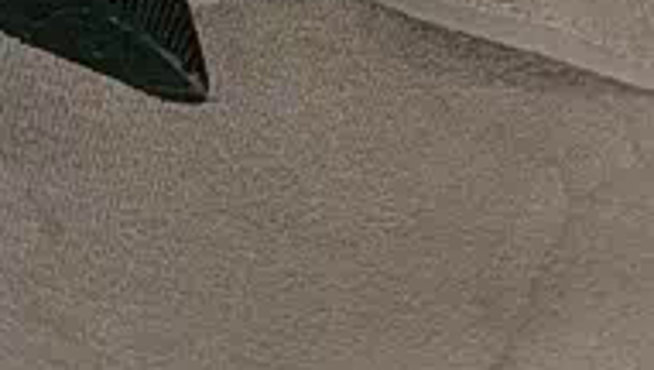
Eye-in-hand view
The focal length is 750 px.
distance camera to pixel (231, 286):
263 mm.
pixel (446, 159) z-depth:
269 mm.
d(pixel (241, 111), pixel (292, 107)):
16 mm.
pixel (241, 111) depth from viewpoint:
256 mm.
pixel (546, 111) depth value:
269 mm.
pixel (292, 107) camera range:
258 mm.
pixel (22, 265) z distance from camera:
255 mm.
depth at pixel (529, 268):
274 mm.
